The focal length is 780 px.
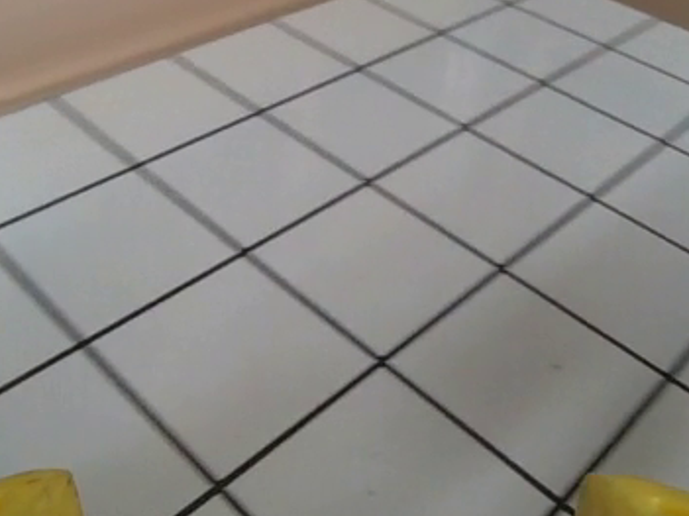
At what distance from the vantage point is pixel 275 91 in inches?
21.58

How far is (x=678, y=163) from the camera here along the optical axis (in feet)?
1.741

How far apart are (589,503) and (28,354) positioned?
315 mm

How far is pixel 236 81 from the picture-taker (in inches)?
21.74

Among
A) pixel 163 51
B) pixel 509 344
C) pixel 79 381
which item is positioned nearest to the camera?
pixel 79 381

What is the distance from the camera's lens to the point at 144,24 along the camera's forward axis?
58.1 cm

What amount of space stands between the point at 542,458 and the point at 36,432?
21.7cm

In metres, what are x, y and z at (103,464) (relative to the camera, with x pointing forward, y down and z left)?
(0.318, 0.084, 0.099)

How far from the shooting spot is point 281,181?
18.50 inches

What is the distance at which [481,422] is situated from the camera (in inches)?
13.93

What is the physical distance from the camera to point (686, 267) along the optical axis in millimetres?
450

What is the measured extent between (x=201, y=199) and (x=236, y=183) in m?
0.026

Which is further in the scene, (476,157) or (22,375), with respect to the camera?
(476,157)

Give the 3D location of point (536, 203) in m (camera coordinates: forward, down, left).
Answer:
(0.481, -0.034, -0.118)

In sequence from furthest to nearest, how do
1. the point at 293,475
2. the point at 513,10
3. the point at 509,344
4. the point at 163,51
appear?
the point at 513,10, the point at 163,51, the point at 509,344, the point at 293,475

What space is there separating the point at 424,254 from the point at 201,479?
181 millimetres

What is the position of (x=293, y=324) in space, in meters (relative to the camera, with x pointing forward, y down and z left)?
(0.385, 0.033, 0.026)

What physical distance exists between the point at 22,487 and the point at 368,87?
0.505m

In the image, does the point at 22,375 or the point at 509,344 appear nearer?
the point at 22,375

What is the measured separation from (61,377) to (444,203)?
24.1 cm

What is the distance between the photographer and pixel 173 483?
315mm

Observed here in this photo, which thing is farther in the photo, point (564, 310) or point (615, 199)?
point (615, 199)

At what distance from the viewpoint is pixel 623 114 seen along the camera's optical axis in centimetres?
57.1
